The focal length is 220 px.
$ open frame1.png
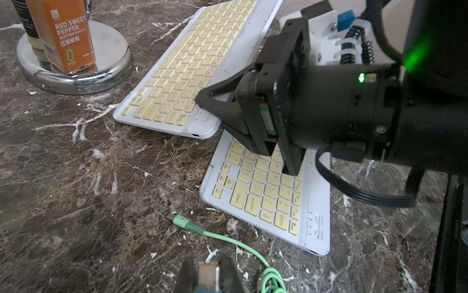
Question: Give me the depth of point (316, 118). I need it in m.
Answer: 0.146 metres

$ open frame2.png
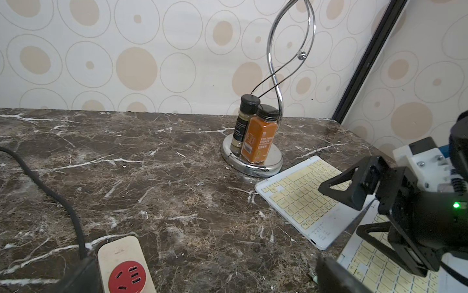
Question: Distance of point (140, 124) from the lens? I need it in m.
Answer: 0.520 metres

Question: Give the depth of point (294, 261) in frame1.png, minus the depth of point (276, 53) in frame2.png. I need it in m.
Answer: -0.473 metres

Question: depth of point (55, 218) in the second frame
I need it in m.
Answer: 0.272 metres

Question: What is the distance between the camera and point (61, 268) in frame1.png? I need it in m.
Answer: 0.161 metres

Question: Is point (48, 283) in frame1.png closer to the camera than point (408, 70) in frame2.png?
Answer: Yes

